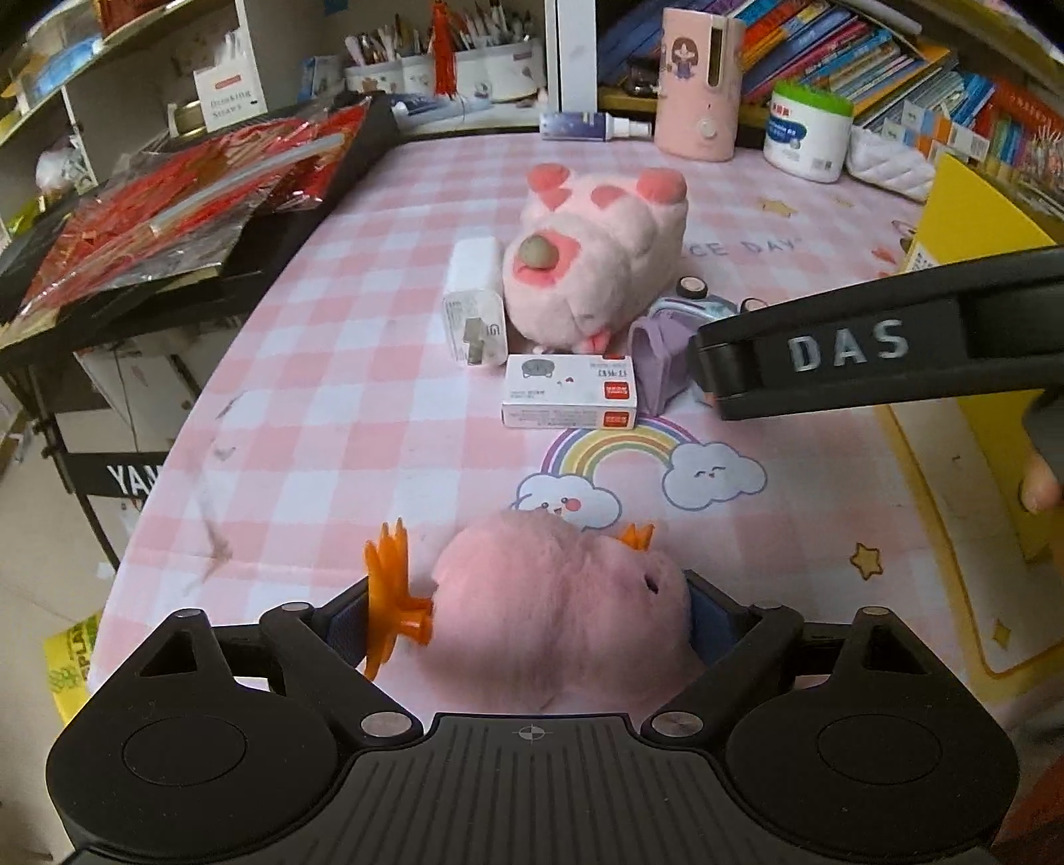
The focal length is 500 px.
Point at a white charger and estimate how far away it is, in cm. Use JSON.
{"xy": [474, 313], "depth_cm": 21.0}
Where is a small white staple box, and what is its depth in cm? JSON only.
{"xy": [552, 392], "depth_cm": 20.3}
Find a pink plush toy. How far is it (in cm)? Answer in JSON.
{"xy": [596, 247], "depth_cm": 19.4}
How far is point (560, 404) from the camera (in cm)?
20.0
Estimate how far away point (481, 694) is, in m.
0.107
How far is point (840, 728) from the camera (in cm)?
5.2
